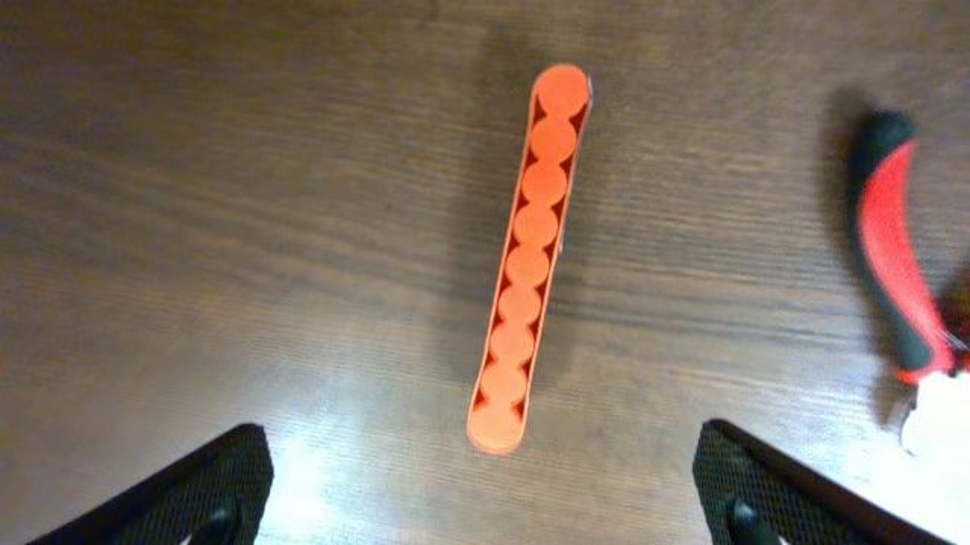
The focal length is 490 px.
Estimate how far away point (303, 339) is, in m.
0.192
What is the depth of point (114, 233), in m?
0.194
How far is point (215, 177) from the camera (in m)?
0.182
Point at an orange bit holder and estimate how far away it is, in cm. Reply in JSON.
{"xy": [561, 90], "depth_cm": 13.6}
